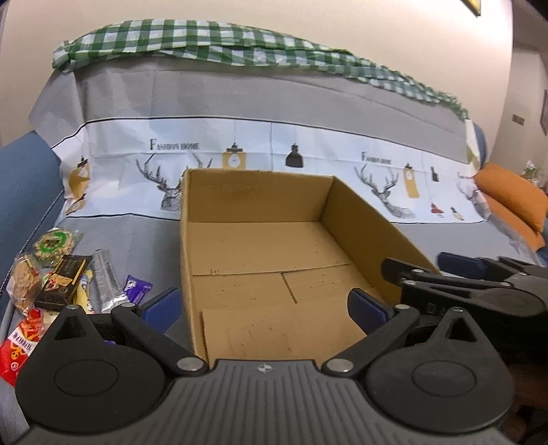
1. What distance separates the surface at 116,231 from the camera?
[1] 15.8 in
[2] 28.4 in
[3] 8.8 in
1
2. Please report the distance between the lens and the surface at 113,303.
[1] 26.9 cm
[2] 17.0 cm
1
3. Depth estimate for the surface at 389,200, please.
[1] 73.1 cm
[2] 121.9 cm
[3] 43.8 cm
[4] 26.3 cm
1
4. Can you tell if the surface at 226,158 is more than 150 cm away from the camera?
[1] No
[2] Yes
1
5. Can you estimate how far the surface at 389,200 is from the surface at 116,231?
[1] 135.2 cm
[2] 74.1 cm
2
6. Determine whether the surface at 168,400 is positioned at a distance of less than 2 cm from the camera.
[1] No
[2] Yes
1
